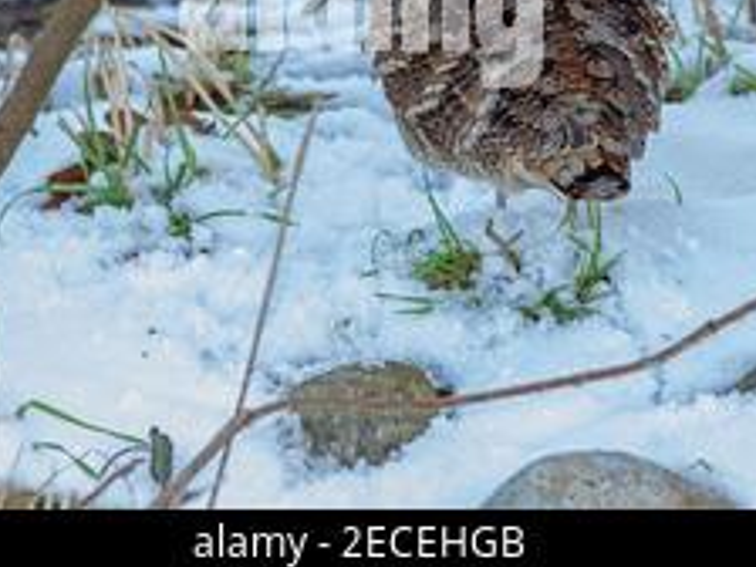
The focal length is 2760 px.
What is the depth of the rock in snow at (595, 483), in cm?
400.0
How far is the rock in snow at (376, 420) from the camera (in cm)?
435.5
